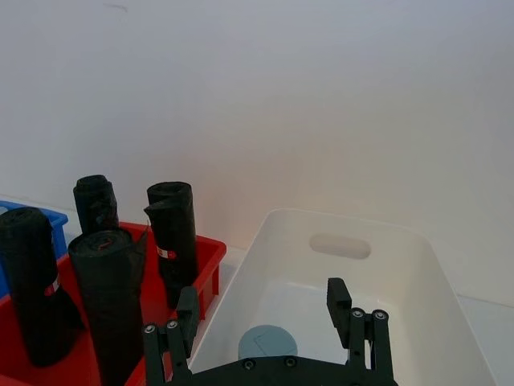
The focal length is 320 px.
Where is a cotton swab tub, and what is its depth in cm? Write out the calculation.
Position in the image: (268, 344)
Endpoints: (239, 343), (294, 339)
Apparent size = sqrt((294 - 239)^2 + (343 - 339)^2) = 55 px
True size ≈ 4.7 cm
Distance = focal length * true size / apparent size = 320 * 4.7 / 55 = 27.3 cm
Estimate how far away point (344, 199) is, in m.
0.440
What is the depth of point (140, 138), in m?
0.504
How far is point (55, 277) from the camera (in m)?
0.295
